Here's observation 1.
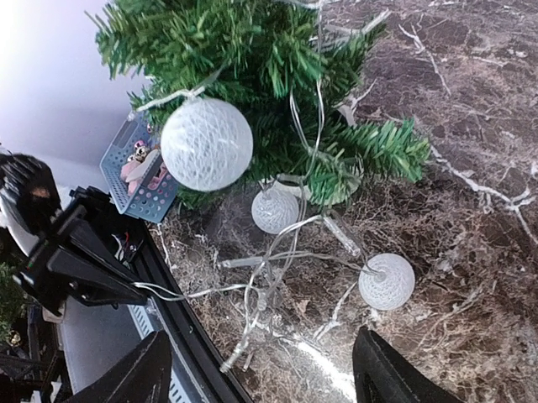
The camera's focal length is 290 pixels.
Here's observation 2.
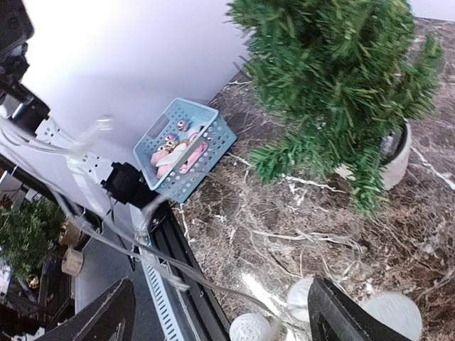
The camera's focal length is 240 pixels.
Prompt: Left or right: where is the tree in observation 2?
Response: Right.

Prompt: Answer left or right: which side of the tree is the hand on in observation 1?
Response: Right.

